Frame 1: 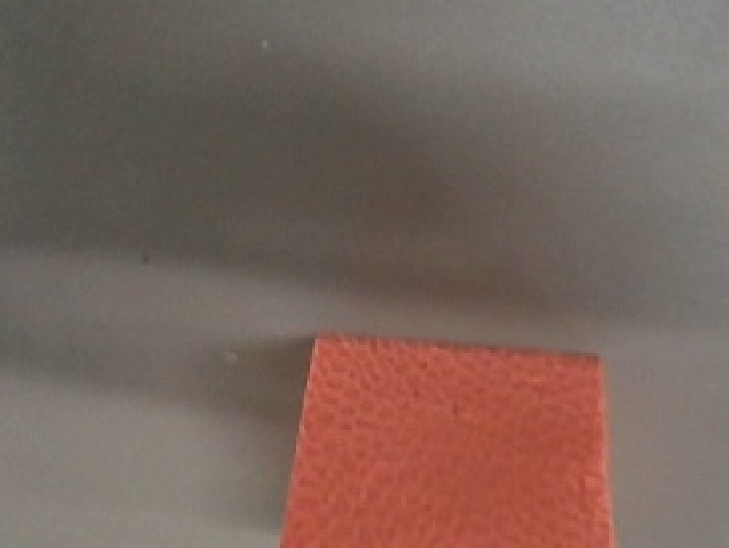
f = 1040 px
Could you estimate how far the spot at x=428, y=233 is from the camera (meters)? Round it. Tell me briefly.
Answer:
Maybe 0.20 m.
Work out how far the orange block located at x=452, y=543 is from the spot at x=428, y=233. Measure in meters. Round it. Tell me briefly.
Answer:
Looks like 0.06 m.
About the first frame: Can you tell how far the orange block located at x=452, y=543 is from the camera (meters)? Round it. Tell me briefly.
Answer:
The depth is 0.18 m.
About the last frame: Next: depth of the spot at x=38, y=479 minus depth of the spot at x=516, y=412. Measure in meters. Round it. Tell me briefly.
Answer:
About 0.05 m further away.
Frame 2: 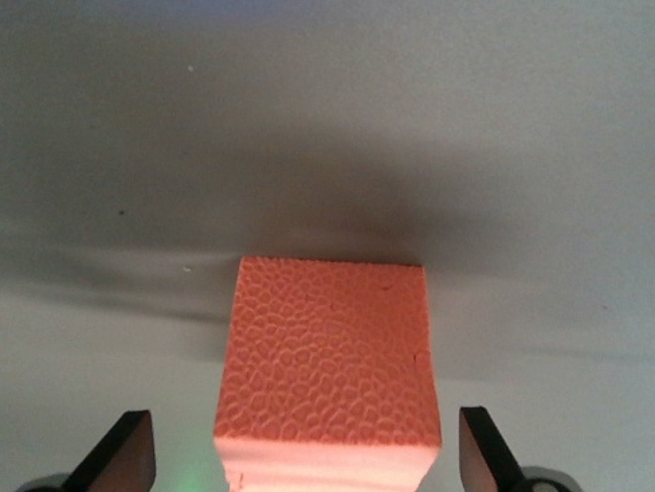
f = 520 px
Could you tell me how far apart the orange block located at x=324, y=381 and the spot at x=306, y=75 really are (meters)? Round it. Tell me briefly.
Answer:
I get 0.08 m.
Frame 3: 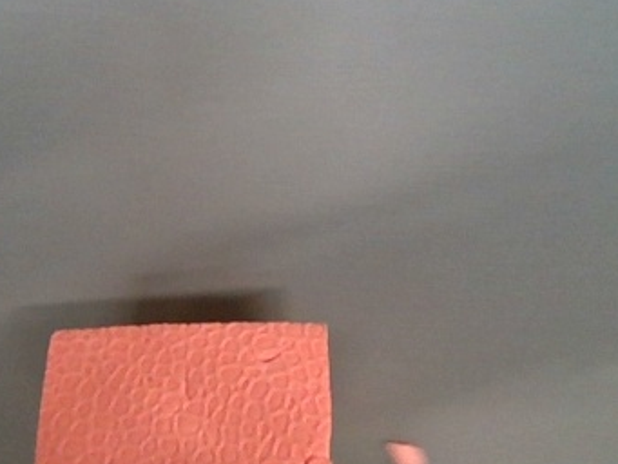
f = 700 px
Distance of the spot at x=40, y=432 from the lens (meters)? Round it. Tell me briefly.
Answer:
Somewhere near 0.12 m.
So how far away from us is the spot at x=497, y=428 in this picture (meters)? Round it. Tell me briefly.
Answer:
The camera is 0.21 m from the spot at x=497, y=428.
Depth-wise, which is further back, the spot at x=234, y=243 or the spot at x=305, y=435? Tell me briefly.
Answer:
The spot at x=234, y=243, it's more distant.
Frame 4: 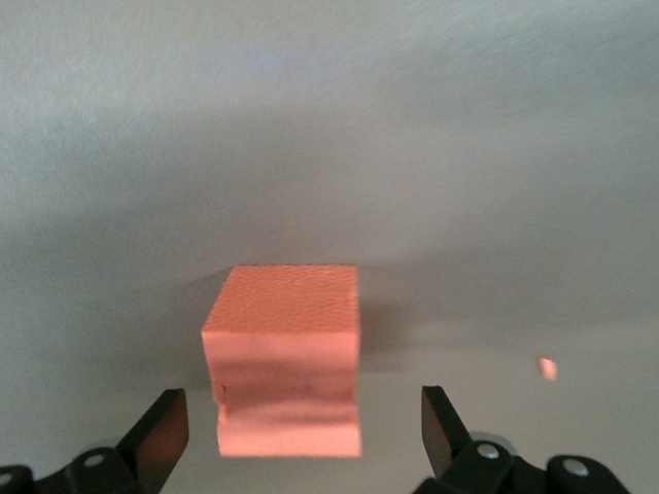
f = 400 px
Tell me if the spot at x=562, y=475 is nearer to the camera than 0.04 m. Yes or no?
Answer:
No
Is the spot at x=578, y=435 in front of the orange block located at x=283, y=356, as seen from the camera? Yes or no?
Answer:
No
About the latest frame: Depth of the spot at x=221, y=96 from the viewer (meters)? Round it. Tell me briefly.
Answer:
Roughly 0.17 m.
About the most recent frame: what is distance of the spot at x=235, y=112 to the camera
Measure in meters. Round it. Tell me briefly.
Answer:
About 0.17 m.
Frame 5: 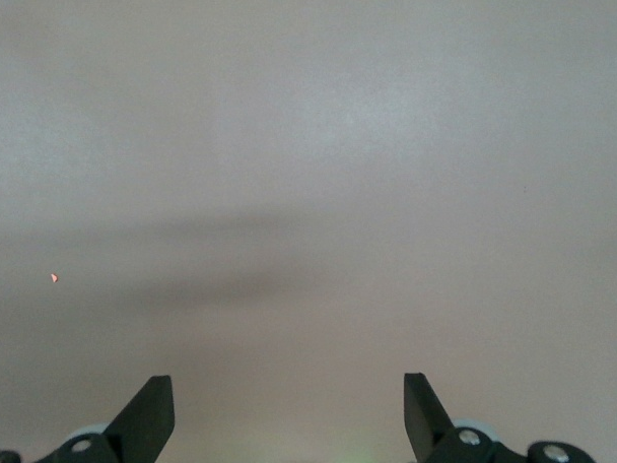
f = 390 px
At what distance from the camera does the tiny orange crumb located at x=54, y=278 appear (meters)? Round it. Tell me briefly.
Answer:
About 0.63 m.
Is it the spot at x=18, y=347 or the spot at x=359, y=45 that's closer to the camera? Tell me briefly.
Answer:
Closer: the spot at x=359, y=45
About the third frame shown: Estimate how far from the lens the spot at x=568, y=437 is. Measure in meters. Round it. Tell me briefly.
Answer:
Close to 0.21 m.
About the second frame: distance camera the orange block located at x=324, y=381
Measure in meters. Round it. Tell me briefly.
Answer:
Approximately 0.14 m.
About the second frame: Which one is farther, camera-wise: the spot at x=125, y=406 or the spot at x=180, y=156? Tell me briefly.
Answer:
I think the spot at x=125, y=406.
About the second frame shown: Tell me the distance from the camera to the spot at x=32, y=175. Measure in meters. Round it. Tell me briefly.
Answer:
The camera is 0.14 m from the spot at x=32, y=175.
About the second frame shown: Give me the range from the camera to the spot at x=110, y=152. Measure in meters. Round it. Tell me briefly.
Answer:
Maybe 0.14 m.
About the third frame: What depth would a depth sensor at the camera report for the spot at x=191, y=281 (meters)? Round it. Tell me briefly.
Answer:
It's 0.17 m away.
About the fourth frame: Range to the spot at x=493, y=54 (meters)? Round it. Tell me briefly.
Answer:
That's 0.16 m.
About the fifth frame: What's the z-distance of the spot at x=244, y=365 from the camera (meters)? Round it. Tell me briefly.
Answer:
It's roughly 0.66 m from the lens.
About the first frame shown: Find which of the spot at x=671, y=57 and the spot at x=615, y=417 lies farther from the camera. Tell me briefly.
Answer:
I'd go with the spot at x=615, y=417.
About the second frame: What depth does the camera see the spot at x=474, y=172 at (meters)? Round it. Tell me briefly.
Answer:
Close to 0.14 m.
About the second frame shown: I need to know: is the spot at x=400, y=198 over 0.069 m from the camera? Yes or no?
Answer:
Yes
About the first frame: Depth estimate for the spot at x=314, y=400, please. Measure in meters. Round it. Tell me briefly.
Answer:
Roughly 0.20 m from the viewpoint.
